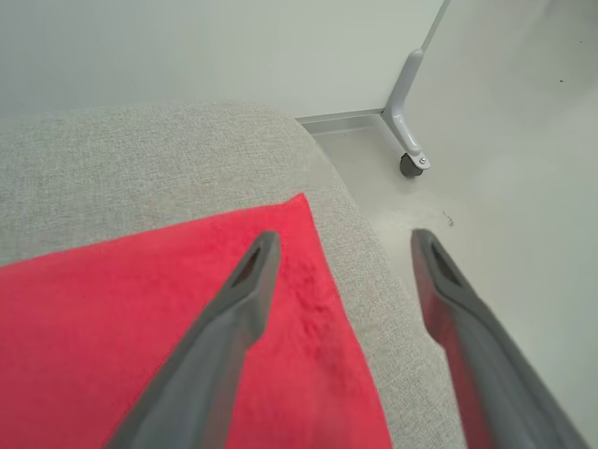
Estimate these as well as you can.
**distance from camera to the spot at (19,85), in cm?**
Approximately 48.7 centimetres.

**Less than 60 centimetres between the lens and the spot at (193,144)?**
yes

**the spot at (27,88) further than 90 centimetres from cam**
no

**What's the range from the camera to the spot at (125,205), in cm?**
Roughly 25.5 centimetres.

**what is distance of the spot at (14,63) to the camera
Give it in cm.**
Roughly 46.2 centimetres from the viewpoint.

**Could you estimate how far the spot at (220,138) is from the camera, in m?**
About 0.317 metres from the camera.

